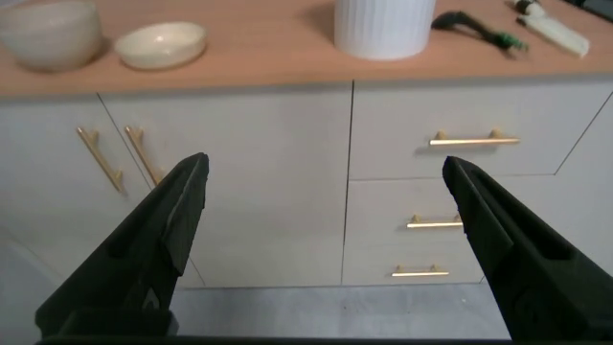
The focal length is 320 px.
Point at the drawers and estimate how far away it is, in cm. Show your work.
Position in the image: (498, 115)
Edges: (351, 131), (588, 126)
Size in the image = √((588 - 351)² + (131 - 126)²) = 237 px
Actual size ≈ 36.6 cm
Depth = focal length · actual size / size in the image = 320 · 36.6 / 237 = 49.4 cm
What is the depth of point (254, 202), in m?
0.61
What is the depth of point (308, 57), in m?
0.42
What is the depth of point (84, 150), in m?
0.52
